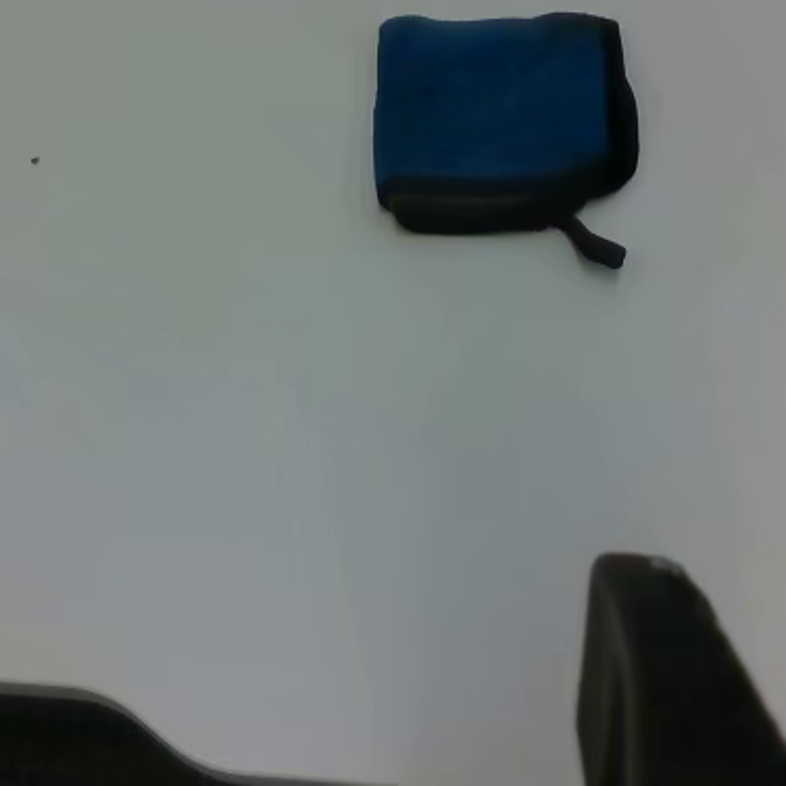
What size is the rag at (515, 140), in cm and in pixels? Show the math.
True size ≈ 11.6 cm
Endpoints: (374, 140), (636, 140)
Apparent size = 636 - 374 = 262 px
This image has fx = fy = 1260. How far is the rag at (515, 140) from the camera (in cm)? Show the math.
Depth = focal length * true size / apparent size = 1260 * 11.6 / 262 = 55.8 cm
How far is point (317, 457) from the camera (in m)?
0.51
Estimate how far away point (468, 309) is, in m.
0.54
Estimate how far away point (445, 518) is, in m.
0.49
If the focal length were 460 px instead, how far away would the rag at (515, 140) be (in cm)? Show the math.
Depth = focal length * true size / apparent size = 460 * 11.6 / 262 = 20.4 cm
